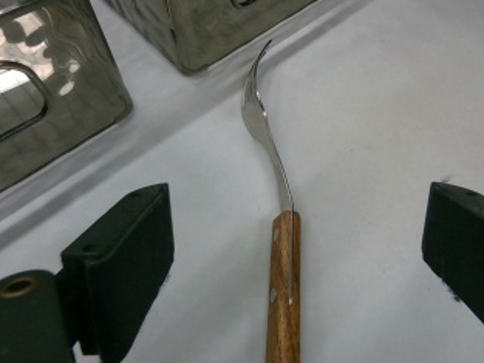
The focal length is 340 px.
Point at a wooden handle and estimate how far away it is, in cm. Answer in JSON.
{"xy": [280, 297], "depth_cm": 14.0}
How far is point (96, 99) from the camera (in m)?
0.159
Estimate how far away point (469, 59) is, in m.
0.225
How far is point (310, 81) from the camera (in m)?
0.206
